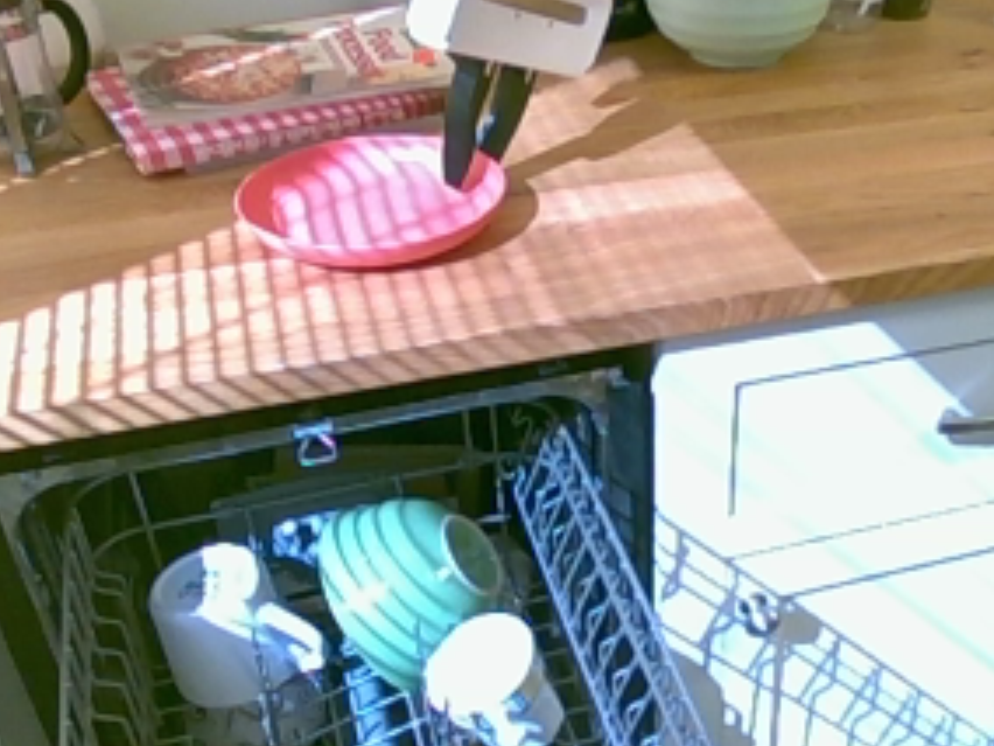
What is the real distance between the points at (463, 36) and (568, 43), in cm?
12.8
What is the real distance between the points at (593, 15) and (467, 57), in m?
0.129
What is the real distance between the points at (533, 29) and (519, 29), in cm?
1.7
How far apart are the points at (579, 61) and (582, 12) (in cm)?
3.7
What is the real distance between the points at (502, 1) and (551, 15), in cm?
6.3
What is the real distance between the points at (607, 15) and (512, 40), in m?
0.110
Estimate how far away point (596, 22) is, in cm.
107.2
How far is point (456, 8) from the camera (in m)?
0.932
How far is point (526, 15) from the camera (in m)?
0.998
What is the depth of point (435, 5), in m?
0.929
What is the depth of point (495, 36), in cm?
98.0
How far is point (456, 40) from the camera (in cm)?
94.8
